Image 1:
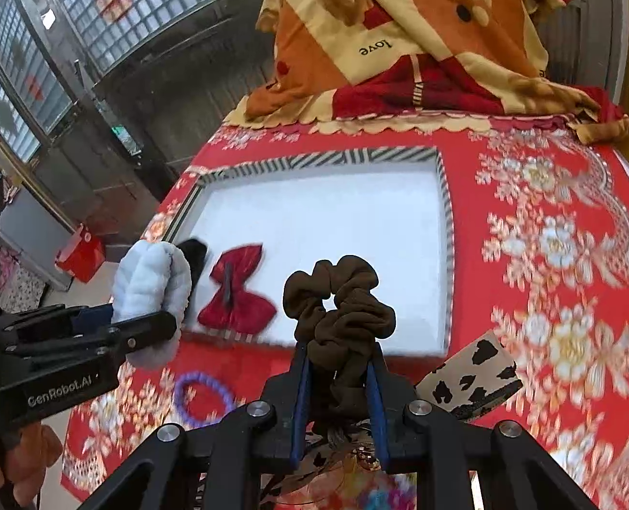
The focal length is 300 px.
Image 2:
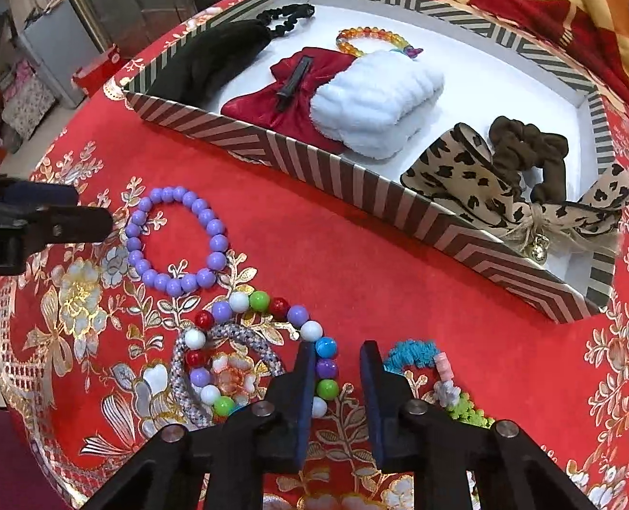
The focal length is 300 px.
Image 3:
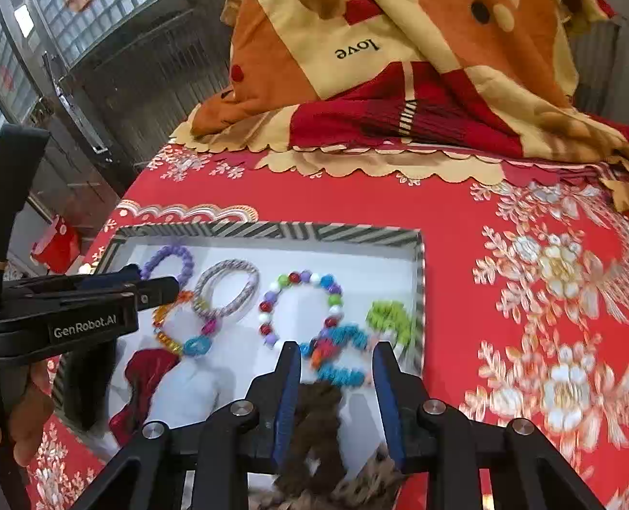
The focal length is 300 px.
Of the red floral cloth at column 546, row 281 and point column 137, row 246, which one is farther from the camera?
point column 137, row 246
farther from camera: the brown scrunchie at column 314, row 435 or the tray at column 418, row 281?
tray
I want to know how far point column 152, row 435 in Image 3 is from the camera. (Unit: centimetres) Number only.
6
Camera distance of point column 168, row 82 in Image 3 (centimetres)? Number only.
64
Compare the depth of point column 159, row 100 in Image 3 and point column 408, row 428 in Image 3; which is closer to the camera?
point column 408, row 428 in Image 3
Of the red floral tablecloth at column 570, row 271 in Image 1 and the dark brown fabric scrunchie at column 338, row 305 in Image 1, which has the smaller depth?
dark brown fabric scrunchie
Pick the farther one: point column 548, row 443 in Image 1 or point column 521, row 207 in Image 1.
point column 521, row 207 in Image 1
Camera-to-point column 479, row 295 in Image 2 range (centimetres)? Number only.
13
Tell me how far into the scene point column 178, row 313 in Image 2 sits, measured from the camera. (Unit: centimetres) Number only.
14
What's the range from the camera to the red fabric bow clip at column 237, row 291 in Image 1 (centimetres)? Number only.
29
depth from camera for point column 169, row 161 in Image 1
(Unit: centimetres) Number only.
112
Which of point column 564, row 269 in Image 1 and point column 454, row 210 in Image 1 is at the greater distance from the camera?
point column 454, row 210 in Image 1
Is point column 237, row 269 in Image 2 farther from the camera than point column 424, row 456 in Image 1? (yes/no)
Yes.
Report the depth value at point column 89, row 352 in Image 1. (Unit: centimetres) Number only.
10
